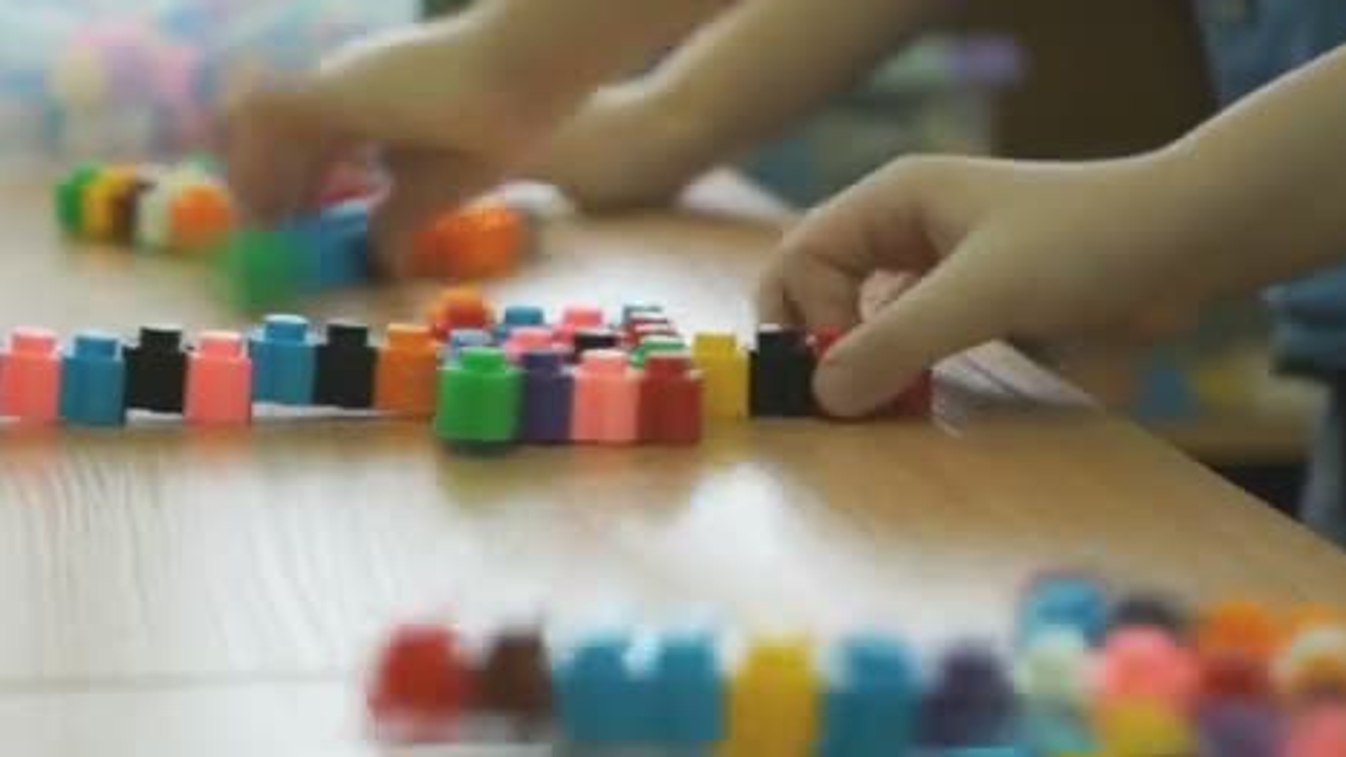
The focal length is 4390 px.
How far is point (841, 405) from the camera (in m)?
1.232
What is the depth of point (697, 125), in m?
1.618
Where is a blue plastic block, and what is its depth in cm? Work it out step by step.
Pixel: (685, 691)
Endpoints: (683, 746), (688, 634)
Apparent size = √((688 - 683)² + (746 - 634)²) = 112 px
Actual size ≈ 2.5 cm
Distance from the camera = focal length · actual size / apparent size = 4390 · 2.5 / 112 = 98.0 cm
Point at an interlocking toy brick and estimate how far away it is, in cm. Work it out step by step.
Pixel: (420, 686)
Endpoints: (411, 741), (428, 628)
Apparent size = √((428 - 411)² + (741 - 628)²) = 114 px
Actual size ≈ 2.5 cm
Distance from the camera = focal length · actual size / apparent size = 4390 · 2.5 / 114 = 96.3 cm
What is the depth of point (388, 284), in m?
1.454
